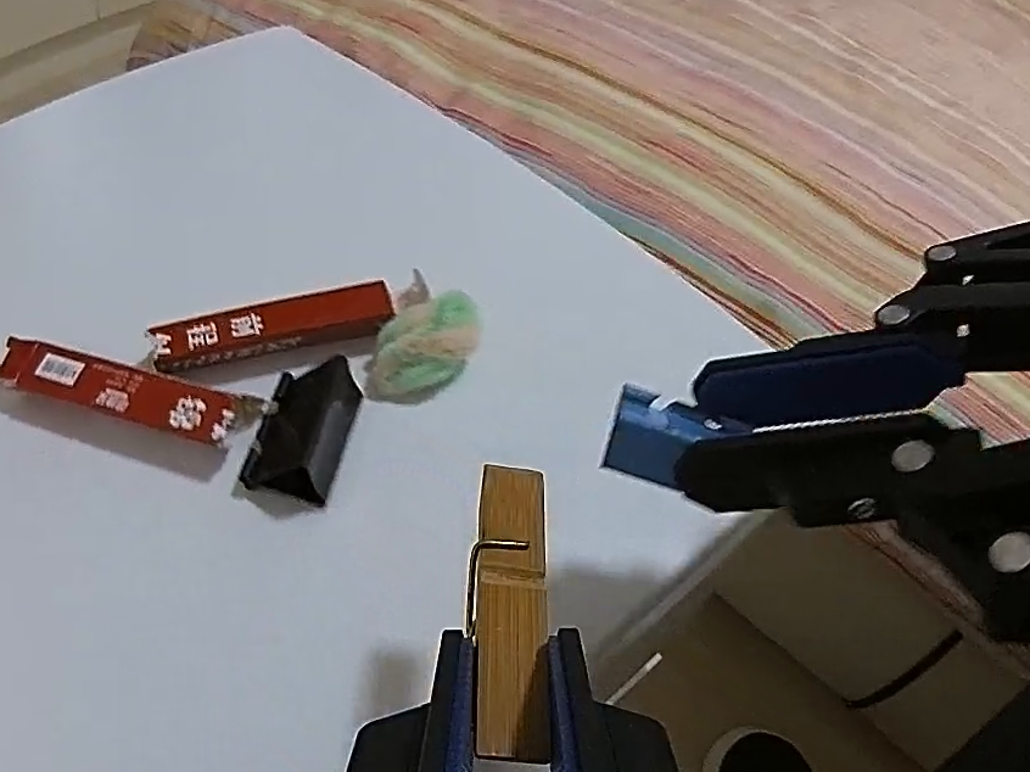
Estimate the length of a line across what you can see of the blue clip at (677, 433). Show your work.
True size: about 1.9 cm
Edges: (660, 486), (687, 404)
Apparent size = sqrt((687 - 660)^2 + (486 - 404)^2) = 86 px
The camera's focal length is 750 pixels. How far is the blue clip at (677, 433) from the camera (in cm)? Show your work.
Depth = focal length * true size / apparent size = 750 * 1.9 / 86 = 16.6 cm
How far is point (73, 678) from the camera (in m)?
0.159
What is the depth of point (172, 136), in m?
0.300
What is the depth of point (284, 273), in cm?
25.2
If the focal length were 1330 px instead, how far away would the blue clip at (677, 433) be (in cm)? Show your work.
Depth = focal length * true size / apparent size = 1330 * 1.9 / 86 = 29.4 cm
